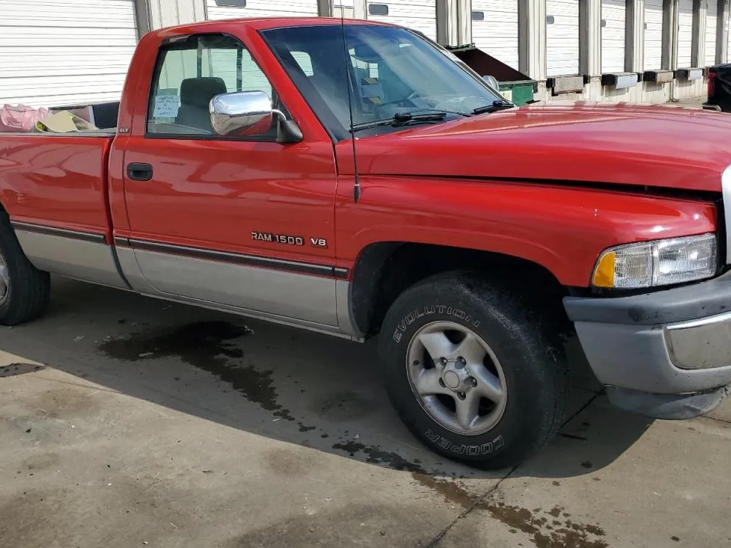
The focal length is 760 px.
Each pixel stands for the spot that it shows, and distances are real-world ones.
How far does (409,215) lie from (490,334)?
0.57 meters

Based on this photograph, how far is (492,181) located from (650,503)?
136cm

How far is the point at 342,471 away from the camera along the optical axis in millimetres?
3257

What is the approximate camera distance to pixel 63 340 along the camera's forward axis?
16.4 feet

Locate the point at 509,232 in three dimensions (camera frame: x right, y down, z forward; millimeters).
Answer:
(528, -151, 2812)

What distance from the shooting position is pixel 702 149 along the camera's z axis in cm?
275

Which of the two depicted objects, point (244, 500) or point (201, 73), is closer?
point (244, 500)

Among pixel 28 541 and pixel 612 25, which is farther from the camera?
pixel 612 25

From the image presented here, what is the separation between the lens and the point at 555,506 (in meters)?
2.96

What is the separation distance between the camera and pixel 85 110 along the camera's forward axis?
6.63 m

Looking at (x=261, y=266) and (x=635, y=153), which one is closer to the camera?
(x=635, y=153)

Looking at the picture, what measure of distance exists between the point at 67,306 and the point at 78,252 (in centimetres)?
134

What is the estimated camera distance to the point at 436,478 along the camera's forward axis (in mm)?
3177

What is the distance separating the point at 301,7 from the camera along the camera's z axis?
40.5 feet

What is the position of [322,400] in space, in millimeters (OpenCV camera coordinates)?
(-224, 655, 3986)

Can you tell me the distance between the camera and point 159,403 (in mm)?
3986

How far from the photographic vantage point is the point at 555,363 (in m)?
2.96

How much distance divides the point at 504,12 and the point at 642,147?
15549mm

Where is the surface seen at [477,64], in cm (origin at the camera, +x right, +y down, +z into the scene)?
(150, -281, 1015)

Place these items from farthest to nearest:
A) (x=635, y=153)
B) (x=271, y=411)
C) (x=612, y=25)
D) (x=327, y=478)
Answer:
1. (x=612, y=25)
2. (x=271, y=411)
3. (x=327, y=478)
4. (x=635, y=153)

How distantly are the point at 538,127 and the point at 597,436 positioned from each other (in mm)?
1414

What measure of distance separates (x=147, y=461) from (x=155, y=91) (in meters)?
1.96

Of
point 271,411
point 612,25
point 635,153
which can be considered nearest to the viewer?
point 635,153
